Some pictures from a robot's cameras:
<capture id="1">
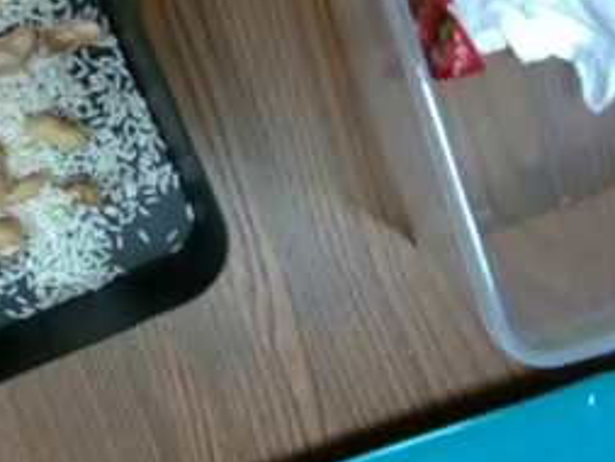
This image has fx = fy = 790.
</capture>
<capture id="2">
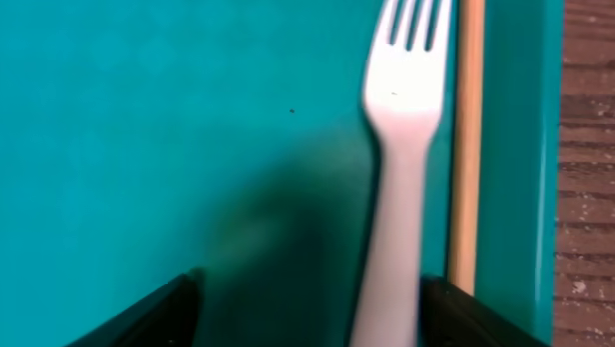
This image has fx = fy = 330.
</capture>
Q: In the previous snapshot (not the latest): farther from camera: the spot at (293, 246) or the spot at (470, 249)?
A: the spot at (293, 246)
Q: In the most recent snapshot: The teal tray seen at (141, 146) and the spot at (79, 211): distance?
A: about 3.0cm
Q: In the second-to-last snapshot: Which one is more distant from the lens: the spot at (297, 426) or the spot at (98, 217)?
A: the spot at (297, 426)
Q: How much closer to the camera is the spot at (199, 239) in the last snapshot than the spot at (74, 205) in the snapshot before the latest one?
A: 21.4cm
